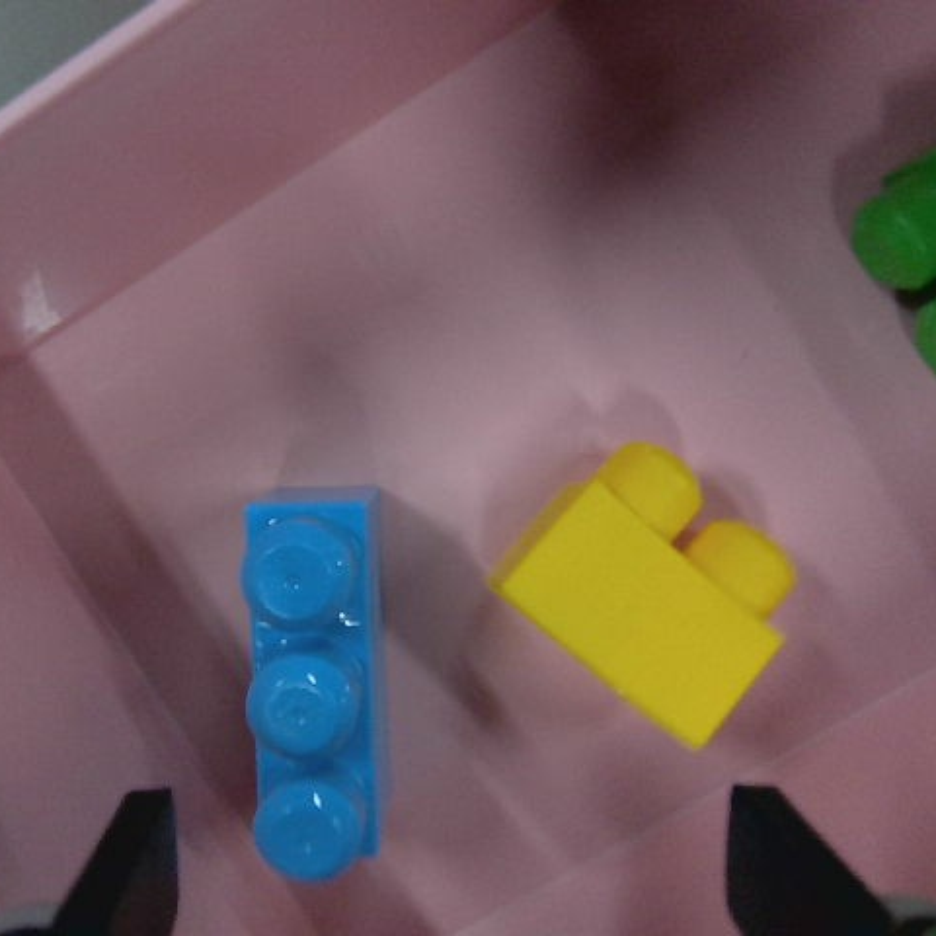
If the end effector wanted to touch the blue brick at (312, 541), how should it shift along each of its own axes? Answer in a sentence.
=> The blue brick at (312, 541) is 30 mm to the left, 34 mm up and 63 mm forward.
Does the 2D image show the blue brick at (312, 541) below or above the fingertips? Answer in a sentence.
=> The blue brick at (312, 541) appears above the fingertips in the 2D image.
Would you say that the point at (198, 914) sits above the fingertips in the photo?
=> No.
